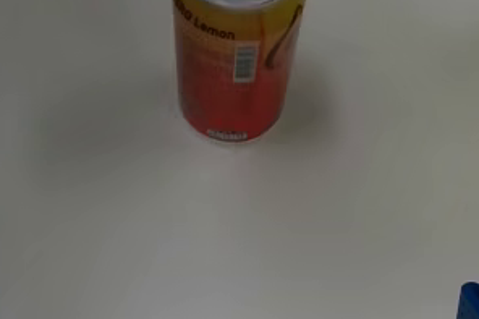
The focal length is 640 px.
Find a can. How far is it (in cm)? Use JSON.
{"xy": [235, 8], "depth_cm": 28.7}
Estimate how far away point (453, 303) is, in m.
0.34
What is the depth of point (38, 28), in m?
0.42
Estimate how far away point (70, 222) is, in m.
0.35
